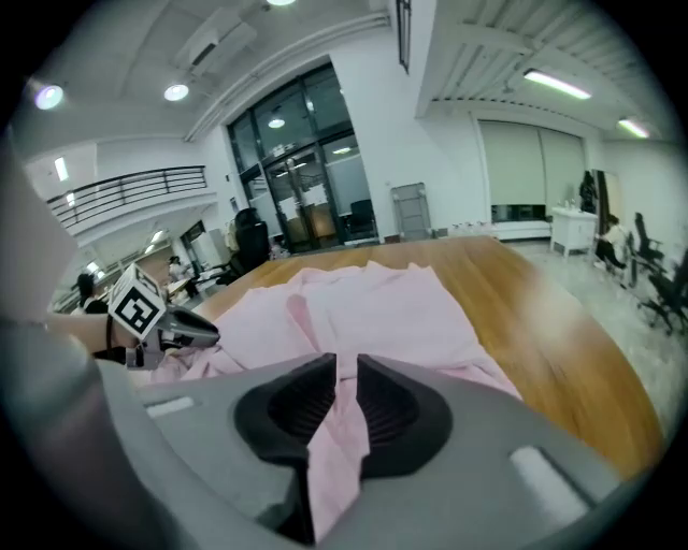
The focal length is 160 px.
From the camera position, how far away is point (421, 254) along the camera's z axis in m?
0.43

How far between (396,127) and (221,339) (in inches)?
148.22

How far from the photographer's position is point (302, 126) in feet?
9.78

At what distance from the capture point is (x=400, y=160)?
2.62 meters

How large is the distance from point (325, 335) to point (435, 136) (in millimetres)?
3724

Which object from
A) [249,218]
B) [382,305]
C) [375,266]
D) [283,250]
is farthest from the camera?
[283,250]

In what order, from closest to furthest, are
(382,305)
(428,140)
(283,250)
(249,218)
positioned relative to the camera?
1. (382,305)
2. (249,218)
3. (428,140)
4. (283,250)

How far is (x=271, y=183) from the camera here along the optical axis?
378.4cm

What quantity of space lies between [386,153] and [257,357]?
11.711ft

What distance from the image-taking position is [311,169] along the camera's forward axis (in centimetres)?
341.0

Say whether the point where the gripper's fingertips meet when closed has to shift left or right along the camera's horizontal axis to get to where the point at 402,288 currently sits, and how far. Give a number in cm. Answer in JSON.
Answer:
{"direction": "right", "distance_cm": 11.1}

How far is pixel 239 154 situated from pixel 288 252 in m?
3.42

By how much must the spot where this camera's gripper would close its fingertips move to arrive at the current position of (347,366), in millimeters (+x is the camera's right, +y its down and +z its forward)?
(10, 51, 63)

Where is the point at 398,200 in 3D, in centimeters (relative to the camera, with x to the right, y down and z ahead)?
(102.9, -145.7, 291.3)

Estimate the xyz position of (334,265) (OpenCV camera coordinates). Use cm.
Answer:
(-3.4, -2.8, 51.0)

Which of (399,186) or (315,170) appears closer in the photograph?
(399,186)

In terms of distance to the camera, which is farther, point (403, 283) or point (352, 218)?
point (352, 218)

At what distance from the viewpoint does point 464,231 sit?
8.811 feet

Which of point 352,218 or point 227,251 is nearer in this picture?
point 352,218

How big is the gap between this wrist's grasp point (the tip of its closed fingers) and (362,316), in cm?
14.7

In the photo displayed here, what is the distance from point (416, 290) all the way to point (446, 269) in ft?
0.40

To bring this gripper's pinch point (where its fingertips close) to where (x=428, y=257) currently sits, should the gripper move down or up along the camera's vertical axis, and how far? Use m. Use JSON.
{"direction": "up", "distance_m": 0.100}

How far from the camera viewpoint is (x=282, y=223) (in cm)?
420.6

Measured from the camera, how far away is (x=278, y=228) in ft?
14.12

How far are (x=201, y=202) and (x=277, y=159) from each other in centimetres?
261.9

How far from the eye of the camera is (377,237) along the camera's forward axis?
11.421 feet

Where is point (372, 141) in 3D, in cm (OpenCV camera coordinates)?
(52.1, -258.7, 258.4)
